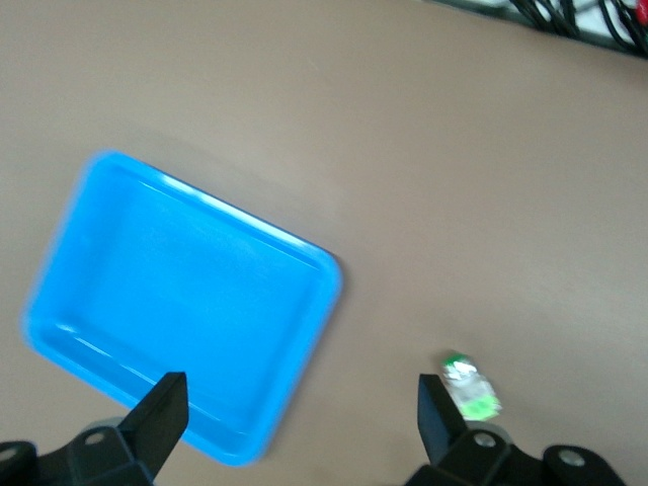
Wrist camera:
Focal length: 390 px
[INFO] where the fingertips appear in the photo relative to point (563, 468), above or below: above
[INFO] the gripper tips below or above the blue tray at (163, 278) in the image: below
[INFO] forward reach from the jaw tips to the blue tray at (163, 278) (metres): 0.313
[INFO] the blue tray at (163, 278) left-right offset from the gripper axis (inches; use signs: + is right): -7.5
